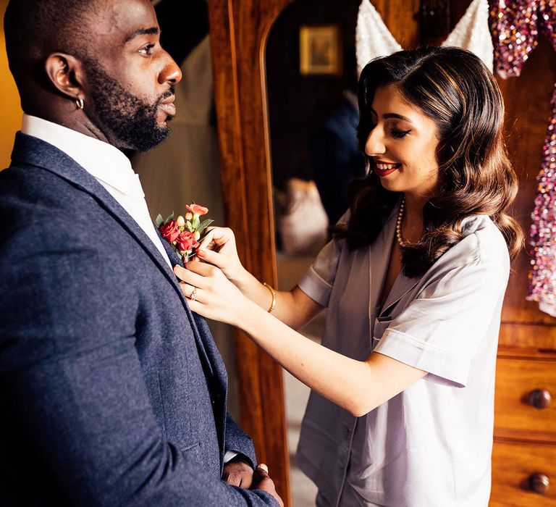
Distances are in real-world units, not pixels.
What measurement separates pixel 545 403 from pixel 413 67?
110 cm

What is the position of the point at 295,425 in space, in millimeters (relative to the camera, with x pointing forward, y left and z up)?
(2135, -65, -656)

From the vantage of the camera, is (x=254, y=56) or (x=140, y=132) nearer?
(x=140, y=132)

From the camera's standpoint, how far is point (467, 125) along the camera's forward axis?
3.95 ft

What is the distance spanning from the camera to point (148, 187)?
2.00 metres

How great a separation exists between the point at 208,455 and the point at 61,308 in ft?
1.39

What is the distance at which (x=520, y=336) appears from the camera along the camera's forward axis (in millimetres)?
1694

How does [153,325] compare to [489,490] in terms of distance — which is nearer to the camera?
[153,325]

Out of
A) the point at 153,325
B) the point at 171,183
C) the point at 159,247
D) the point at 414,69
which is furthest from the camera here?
the point at 171,183

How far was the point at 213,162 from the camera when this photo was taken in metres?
1.89

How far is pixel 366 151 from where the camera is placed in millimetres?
1280

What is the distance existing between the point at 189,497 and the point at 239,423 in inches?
50.7

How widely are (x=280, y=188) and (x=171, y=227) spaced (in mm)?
874

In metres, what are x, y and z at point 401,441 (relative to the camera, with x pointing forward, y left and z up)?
(1.33, -0.29, -0.44)

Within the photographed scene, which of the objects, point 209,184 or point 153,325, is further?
point 209,184

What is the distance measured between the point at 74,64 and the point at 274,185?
44.1 inches

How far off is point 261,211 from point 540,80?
887 millimetres

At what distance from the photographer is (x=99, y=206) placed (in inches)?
31.8

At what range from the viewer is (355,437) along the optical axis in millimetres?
1424

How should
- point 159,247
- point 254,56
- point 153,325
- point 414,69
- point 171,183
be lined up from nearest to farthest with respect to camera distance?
point 153,325
point 159,247
point 414,69
point 254,56
point 171,183

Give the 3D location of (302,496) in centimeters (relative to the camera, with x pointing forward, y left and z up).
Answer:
(214, -10, -93)

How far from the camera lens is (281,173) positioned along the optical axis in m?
1.89

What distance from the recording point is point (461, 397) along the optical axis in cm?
133
